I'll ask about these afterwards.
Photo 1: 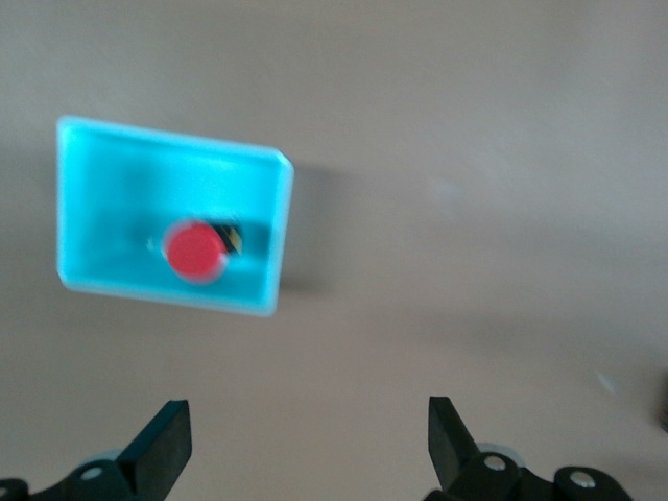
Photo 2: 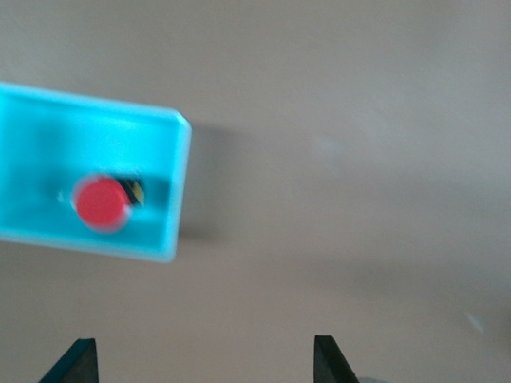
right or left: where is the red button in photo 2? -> left
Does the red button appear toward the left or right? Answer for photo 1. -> left
